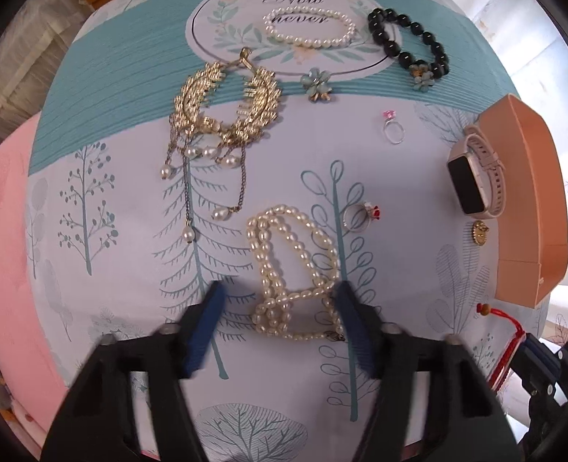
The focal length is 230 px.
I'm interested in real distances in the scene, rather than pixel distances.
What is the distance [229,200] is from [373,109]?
114 mm

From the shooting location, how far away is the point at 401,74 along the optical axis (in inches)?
5.16

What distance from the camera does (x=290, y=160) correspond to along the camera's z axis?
0.420ft

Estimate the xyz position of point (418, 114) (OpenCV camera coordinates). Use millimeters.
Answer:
(102, -86, 130)

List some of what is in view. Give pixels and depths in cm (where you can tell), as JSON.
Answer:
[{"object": "heaped pearl necklace", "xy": [290, 271]}, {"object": "table", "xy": [104, 249], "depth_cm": 12.5}]

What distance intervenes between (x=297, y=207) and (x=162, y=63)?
6.53 inches

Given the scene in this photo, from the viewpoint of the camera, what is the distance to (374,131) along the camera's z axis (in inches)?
5.09

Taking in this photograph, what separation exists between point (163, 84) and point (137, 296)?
15.8cm

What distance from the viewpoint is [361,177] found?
0.128 metres

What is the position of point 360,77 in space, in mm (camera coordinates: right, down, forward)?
(57, -112, 130)

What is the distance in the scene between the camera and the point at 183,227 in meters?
0.126

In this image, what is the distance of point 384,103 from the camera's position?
13.0 centimetres

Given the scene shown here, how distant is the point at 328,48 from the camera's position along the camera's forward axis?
0.429 feet

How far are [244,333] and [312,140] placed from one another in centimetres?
12.5

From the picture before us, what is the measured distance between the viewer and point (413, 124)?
130 millimetres
